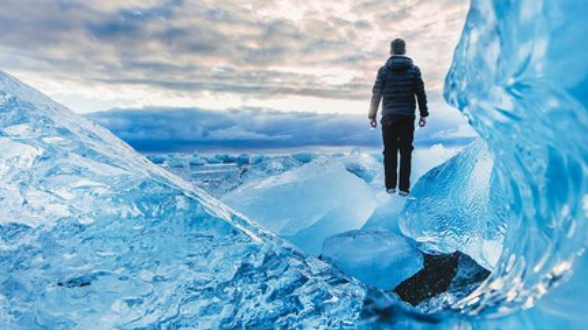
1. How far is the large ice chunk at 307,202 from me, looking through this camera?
14.8 ft
